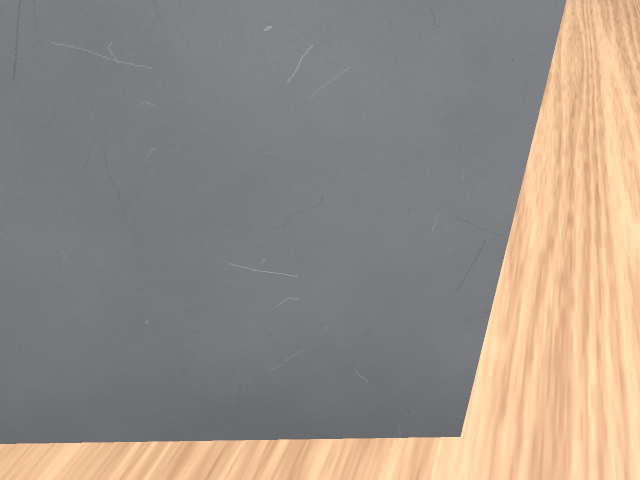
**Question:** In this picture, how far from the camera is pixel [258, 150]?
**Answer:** Around 14.7 centimeters

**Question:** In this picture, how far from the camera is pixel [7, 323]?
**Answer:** Around 16.9 centimeters

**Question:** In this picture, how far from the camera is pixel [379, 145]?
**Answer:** Around 14.8 centimeters

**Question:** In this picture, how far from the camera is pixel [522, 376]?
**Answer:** Around 22.8 centimeters

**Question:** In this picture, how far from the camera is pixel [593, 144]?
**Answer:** Around 40.5 centimeters

